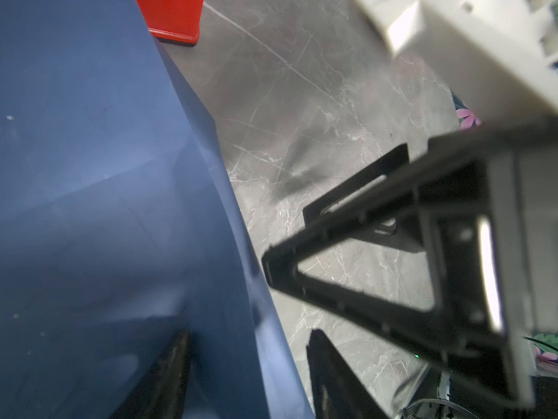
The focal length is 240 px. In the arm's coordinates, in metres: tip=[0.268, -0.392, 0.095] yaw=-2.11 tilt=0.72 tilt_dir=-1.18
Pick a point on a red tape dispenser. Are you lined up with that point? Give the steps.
Red tape dispenser: at (174, 17)
Where the gripper would land if lowered vertically: (191, 295)
Offset right in the image ≈ -0.021 m
Offset up in the image ≈ 0.173 m
Image right, in the arm's axes = (cos(yaw), sin(yaw)) = (cos(-2.11), sin(-2.11)) = (-0.513, -0.858)
Image up, in the arm's axes = (-sin(yaw), cos(yaw)) = (0.858, -0.513)
Move = offset right * image right + offset up * image up = -0.021 * (-0.513, -0.858) + 0.173 * (0.858, -0.513) = (0.159, -0.071) m
Goal = tip + move = (0.268, -0.392) + (0.159, -0.071) = (0.427, -0.463) m
Distance to move = sqrt(0.159^2 + (-0.071)^2) = 0.174 m
Lined up (within 0.02 m)? 0.174 >= 0.02, so no
